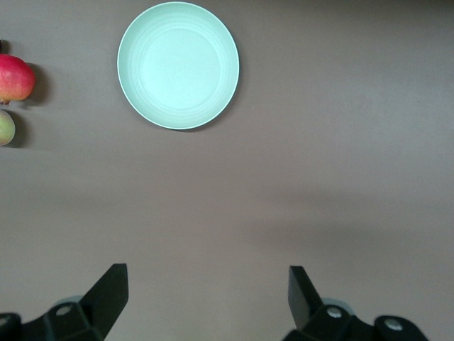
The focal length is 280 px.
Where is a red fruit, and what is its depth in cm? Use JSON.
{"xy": [16, 74], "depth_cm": 47.5}
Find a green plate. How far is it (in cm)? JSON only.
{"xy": [179, 62], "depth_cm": 52.4}
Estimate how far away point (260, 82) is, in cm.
53.4
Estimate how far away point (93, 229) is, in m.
0.59
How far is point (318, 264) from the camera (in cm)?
59.4
